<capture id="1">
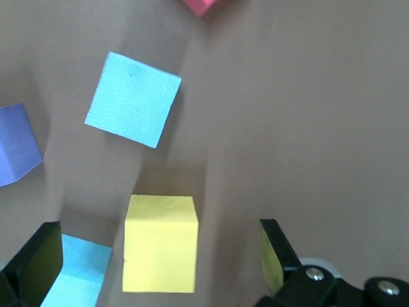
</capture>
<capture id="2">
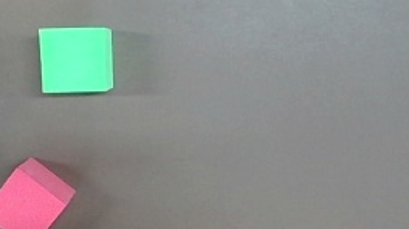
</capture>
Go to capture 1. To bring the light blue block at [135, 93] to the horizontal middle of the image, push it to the right.
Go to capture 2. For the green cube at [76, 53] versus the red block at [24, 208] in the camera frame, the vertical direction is up.
